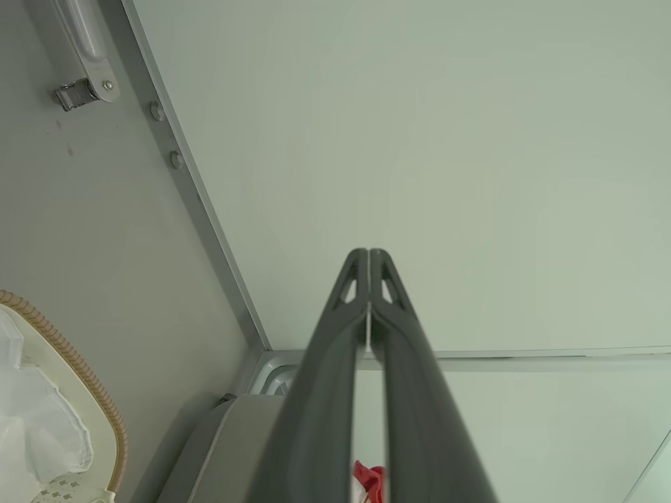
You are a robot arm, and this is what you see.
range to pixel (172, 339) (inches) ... 28.6
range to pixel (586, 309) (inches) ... 27.6
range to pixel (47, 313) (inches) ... 19.2
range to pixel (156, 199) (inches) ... 27.4
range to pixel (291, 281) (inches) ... 32.5
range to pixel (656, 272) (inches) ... 24.1
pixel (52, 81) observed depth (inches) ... 19.6
